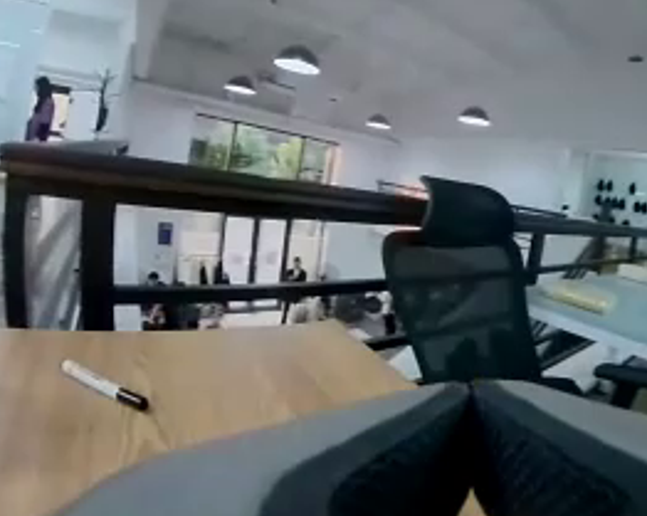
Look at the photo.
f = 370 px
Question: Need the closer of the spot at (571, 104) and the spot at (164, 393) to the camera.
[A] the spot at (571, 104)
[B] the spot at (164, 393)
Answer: B

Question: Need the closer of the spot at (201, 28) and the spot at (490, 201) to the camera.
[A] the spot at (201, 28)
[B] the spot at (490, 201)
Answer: B

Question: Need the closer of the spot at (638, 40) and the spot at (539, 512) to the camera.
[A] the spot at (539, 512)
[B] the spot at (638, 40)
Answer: A

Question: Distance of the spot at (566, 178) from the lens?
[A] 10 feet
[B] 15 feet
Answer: B

